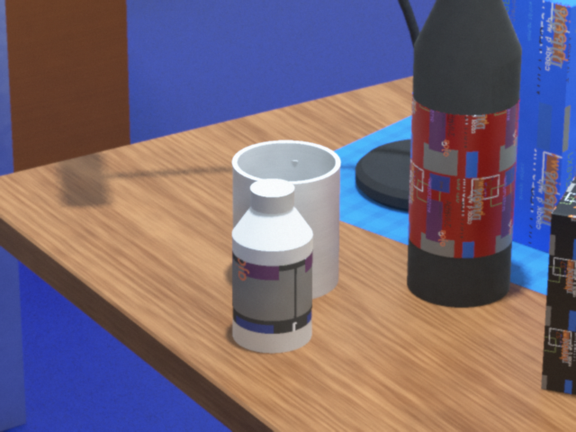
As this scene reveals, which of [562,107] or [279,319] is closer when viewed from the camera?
[279,319]

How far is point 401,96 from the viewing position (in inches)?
78.95

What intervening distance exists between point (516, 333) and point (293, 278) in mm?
169

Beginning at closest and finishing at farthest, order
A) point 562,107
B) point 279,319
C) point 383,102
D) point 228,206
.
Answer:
point 279,319
point 562,107
point 228,206
point 383,102

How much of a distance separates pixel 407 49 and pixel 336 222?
3.124 meters

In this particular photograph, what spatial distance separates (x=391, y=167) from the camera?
1816mm

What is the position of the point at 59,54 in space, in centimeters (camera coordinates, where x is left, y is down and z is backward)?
(40.8, -28.9, -403.6)

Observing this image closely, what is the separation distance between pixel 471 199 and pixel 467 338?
3.88 inches

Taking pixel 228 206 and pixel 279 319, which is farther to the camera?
pixel 228 206

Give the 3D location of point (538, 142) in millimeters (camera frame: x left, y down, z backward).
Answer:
(-187, -55, -1686)

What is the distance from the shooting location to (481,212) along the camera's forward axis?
1602 millimetres

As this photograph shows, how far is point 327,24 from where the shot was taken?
4874 mm

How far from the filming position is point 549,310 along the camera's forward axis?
58.97 inches

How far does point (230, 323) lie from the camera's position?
1.609 meters

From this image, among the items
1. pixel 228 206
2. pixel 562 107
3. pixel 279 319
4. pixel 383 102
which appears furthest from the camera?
pixel 383 102

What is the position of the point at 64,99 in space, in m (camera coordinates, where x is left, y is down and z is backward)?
(0.404, -0.210, -4.075)

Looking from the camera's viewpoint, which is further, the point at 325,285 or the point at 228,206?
the point at 228,206

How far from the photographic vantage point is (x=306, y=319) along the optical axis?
157.3 centimetres

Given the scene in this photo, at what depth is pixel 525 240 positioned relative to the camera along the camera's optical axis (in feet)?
5.661

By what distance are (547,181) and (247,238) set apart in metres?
0.271

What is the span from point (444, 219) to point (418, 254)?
0.134 ft

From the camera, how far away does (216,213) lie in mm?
1778

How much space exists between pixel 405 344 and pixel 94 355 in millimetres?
1969
